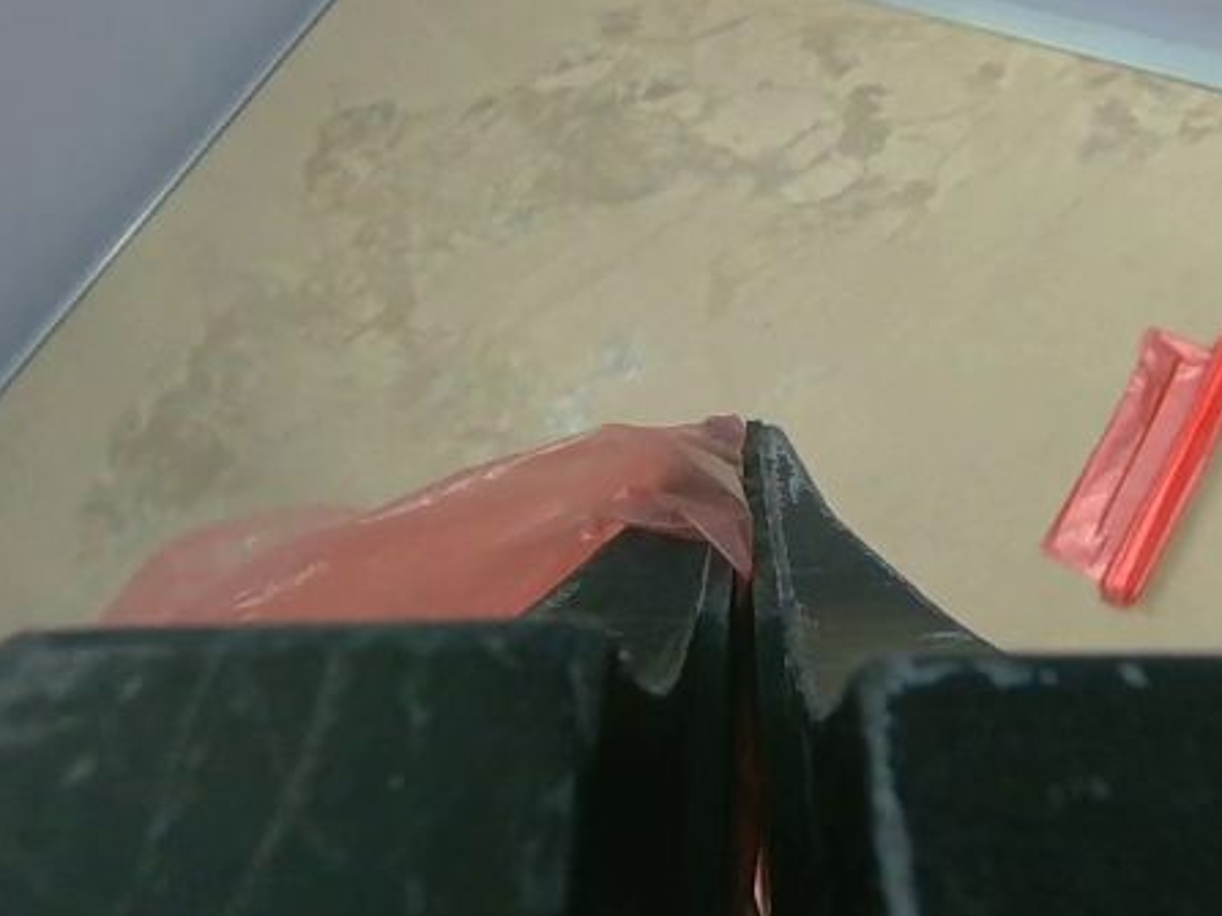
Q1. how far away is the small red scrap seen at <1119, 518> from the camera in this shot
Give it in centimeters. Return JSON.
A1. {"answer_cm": 43.1}

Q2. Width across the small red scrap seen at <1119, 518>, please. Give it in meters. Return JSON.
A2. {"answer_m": 0.042}

